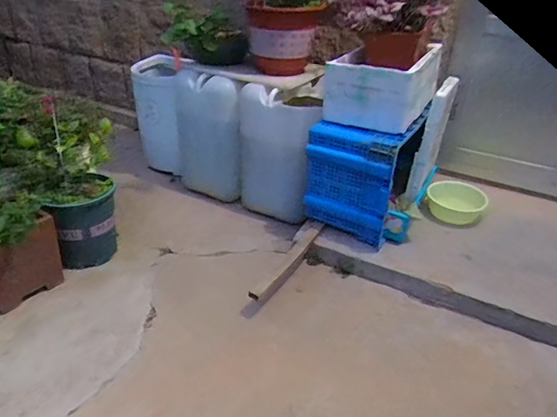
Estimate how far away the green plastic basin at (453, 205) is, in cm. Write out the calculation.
Edge pixels: (425, 201), (489, 201)
Physical size: about 24.0 cm
Size in pixels = 489 - 425 = 64 px
Focal length: about 440 px
Depth = focal length * physical size / size in pixels = 440 * 24.0 / 64 = 165.0 cm
